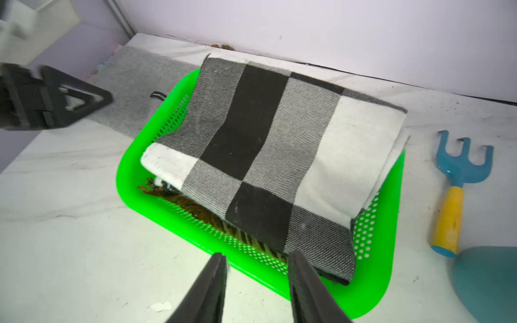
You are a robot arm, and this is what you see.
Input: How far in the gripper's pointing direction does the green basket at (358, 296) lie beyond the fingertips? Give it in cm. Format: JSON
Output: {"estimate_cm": 4.5}
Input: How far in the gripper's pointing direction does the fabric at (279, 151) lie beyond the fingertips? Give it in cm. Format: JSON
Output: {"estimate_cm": 18.3}
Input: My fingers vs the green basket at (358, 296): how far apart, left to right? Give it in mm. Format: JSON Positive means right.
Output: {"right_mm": 104}
